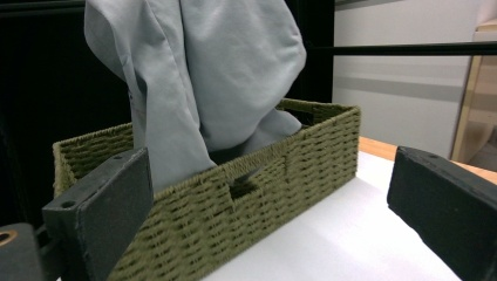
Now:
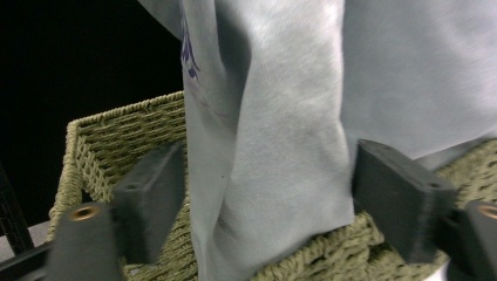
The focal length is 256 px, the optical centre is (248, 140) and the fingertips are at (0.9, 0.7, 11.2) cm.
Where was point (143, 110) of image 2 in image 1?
[108, 135]
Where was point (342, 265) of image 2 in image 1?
[213, 191]
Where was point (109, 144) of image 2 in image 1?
[82, 159]
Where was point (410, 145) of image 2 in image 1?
[235, 126]
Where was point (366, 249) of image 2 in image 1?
[226, 184]
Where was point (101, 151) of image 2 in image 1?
[76, 165]
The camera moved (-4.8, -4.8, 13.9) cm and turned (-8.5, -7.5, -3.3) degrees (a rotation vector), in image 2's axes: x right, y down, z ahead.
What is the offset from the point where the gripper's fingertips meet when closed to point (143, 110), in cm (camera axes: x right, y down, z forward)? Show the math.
Same point in image 1: (108, 135)
Lens distortion: small, but the shift is too small to rely on once the turn is undone
Estimated depth ~ 29.2 cm
Right of the camera = (x - centre x) * depth / focal length = (143 - 248) * 29.2 / 256 = -12.0 cm
Down from the camera = (y - centre y) * depth / focal length = (110 - 140) * 29.2 / 256 = -3.4 cm
Offset = (right, down, depth) - fingertips = (-12.0, -3.4, 29.2) - (0.9, 0.7, 11.2) = (-12.9, -4.1, 18.0) cm
Would closing now pinch that exact spot? no
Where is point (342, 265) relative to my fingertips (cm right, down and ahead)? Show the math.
Same point in image 1: (213, 191)
Lens distortion: small
With the camera's turn undone = (213, 191) rotated by (8.5, 7.5, 3.3) degrees = (245, 151)
Parallax in y = 151 - 265 = -114 px
Pixels from centre = 151 - 140 = 11 px
Depth = (focal length * move down - pixels from centre * move ahead) / parallax = (256 * (-4.8) - 11 * 13.9) / (-114) = (-1228.8 - 152.9) / (-114) = -1381.7 / (-114) = 12.1 cm
Right of the camera = (x - centre x) * depth / focal length = (342 - 248) * 12.1 / 256 = 4.4 cm
Down from the camera = (y - centre y) * depth / focal length = (265 - 140) * 12.1 / 256 = 5.9 cm
Offset = (right, down, depth) - fingertips = (4.4, 5.9, 12.1) - (0.9, 0.7, 11.2) = (3.5, 5.2, 0.9) cm
Would closing now pinch that exact spot? no
